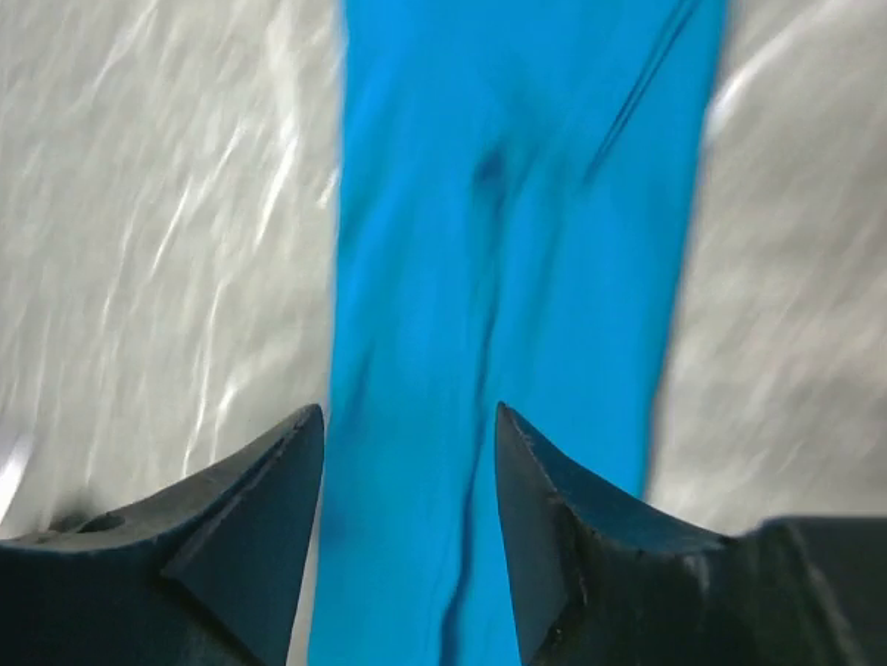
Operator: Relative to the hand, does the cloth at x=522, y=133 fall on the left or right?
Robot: right
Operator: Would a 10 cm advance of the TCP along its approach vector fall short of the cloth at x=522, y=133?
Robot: Yes
